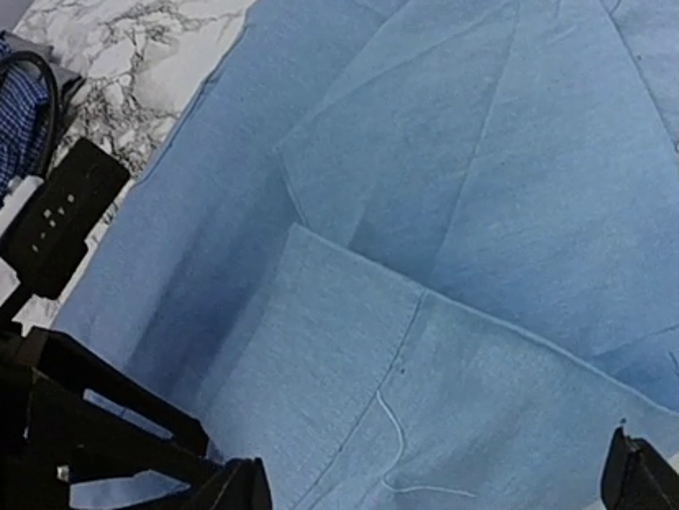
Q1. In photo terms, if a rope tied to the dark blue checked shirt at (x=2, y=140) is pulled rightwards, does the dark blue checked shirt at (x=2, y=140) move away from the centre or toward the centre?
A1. toward the centre

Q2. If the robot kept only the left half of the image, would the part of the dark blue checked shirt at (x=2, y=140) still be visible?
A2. yes

